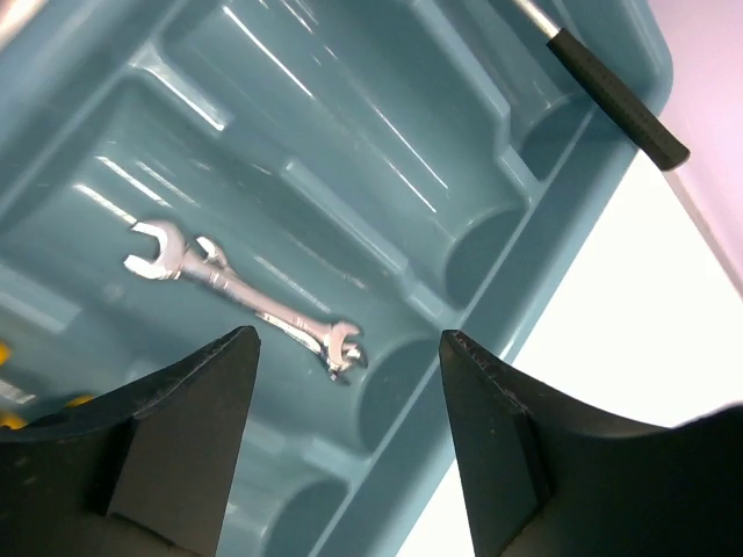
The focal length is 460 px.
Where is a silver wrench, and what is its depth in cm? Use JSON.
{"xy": [177, 261], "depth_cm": 26.9}
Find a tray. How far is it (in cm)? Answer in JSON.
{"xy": [392, 163], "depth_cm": 32.6}
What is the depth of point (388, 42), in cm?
27.4
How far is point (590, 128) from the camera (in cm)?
34.6
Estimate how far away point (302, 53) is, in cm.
28.2
